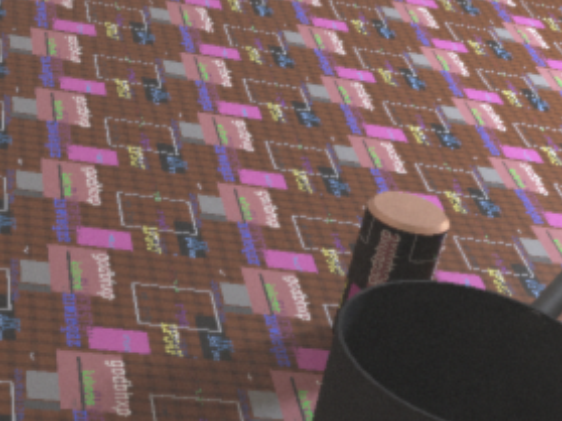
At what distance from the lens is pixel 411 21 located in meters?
2.09

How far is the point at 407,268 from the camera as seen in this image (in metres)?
1.25

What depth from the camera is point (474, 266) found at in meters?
1.48

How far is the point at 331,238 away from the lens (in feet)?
4.82

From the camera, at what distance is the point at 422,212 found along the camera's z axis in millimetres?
1263

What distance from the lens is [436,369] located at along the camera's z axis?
120.9cm

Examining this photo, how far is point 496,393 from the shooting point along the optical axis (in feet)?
3.96

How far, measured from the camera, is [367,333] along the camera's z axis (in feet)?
3.83
